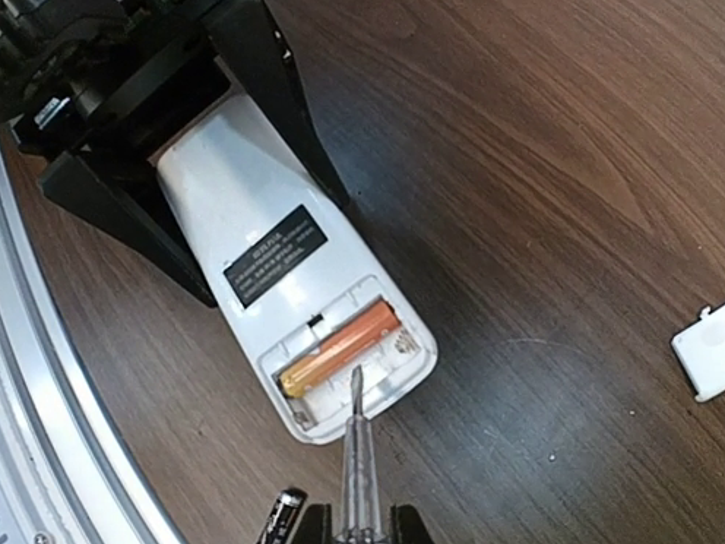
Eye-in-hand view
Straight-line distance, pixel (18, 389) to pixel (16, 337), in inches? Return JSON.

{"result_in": 1.3}

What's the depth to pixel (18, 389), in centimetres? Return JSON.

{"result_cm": 23.3}

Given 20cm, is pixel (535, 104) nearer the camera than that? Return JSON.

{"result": false}

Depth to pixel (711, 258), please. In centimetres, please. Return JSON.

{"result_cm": 21.2}

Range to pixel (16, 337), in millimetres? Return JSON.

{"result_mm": 245}

